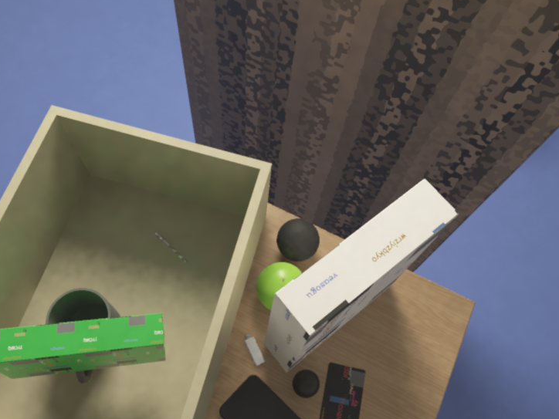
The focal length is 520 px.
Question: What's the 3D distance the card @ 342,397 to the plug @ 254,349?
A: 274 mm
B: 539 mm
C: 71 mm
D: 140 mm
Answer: D

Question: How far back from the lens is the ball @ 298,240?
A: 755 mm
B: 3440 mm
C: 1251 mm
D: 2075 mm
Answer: A

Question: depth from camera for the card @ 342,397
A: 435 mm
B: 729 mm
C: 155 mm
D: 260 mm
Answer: B

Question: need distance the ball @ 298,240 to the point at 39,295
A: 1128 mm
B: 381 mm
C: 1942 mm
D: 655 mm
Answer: B

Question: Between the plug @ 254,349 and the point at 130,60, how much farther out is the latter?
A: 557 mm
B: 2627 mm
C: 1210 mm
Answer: C

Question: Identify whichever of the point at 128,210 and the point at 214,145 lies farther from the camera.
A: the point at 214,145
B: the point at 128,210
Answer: A

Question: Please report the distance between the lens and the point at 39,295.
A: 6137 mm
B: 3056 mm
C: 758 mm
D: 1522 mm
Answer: C

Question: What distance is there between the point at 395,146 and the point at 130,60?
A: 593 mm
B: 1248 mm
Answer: B

